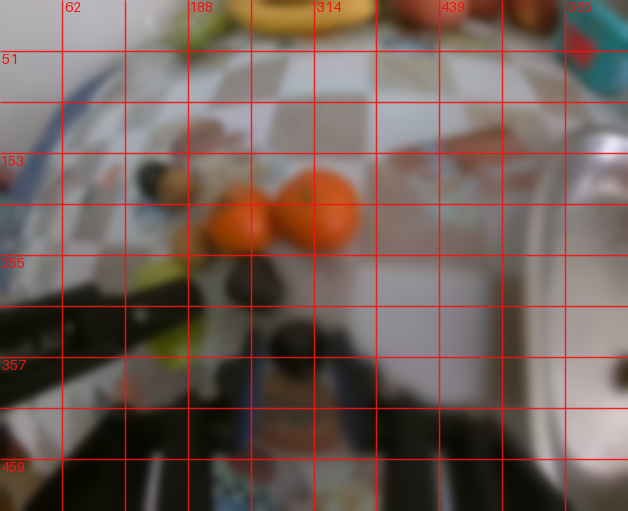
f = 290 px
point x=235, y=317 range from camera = 14.4 centimetres
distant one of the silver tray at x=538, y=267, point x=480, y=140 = point x=480, y=140
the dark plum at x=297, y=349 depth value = 11.3 centimetres
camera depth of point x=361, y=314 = 13.1 centimetres
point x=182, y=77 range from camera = 24.9 centimetres
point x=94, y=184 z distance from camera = 22.6 centimetres
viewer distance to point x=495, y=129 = 14.8 centimetres
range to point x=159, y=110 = 23.6 centimetres
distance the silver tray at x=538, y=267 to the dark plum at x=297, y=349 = 10.2 centimetres
